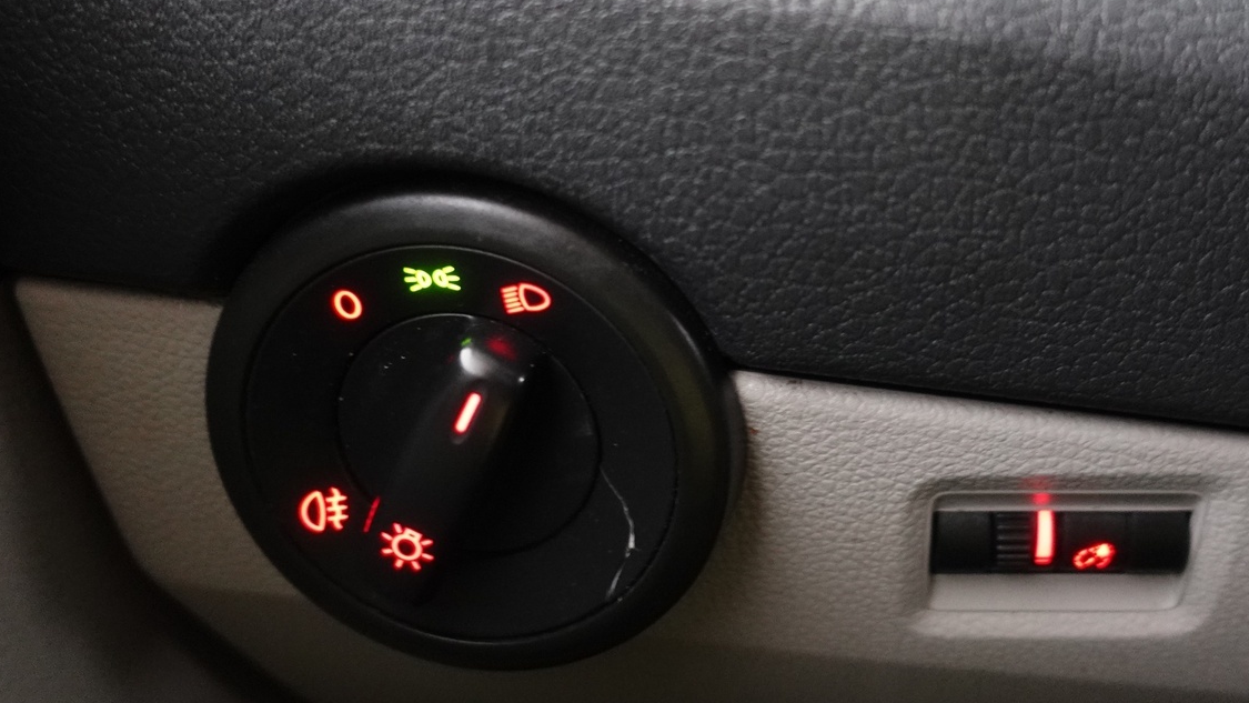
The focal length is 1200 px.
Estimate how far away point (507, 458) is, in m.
0.161
